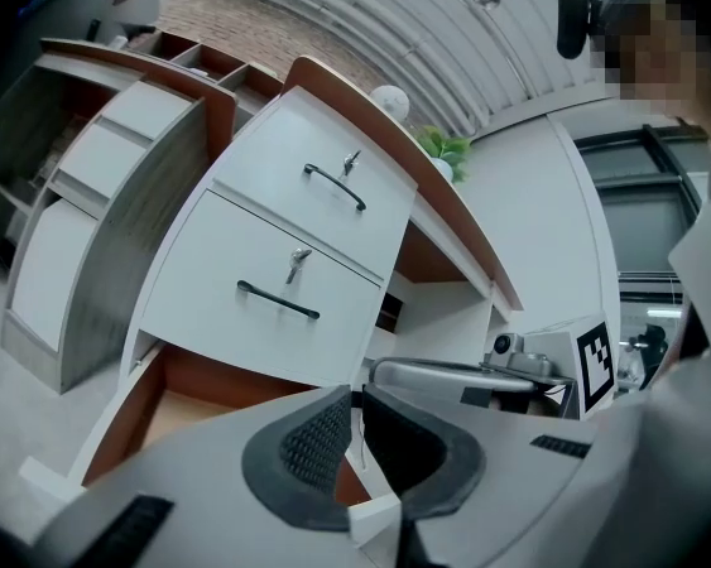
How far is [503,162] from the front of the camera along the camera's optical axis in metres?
1.300

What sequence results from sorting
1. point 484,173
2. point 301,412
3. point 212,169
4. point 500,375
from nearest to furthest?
point 301,412 < point 500,375 < point 212,169 < point 484,173

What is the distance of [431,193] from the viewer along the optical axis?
1.372 feet

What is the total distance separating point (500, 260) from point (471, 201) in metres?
1.225

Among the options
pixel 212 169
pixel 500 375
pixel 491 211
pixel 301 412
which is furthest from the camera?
pixel 491 211

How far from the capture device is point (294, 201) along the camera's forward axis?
0.823ft

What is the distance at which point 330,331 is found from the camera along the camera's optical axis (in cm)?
27.8

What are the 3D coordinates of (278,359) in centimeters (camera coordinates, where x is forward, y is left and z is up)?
(23.5, 10.3, -10.0)

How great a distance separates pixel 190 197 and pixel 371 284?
0.292 m

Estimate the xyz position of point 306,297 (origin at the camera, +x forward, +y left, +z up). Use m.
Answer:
(0.261, 0.069, -0.018)

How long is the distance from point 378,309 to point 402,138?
330 mm

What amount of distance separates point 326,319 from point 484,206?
164.2 cm

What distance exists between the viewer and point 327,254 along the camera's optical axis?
0.916 feet

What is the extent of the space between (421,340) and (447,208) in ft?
1.880

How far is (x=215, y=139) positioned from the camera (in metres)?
0.394

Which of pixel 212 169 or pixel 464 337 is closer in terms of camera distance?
pixel 212 169

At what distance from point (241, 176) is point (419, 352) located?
0.837 metres

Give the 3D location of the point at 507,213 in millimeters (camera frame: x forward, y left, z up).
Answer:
(1136, -1093, 519)

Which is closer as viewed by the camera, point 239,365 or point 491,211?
point 239,365

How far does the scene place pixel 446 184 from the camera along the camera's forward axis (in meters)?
0.376

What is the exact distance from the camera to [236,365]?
205mm

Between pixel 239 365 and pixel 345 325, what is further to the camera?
pixel 345 325

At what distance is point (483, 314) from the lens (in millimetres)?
636
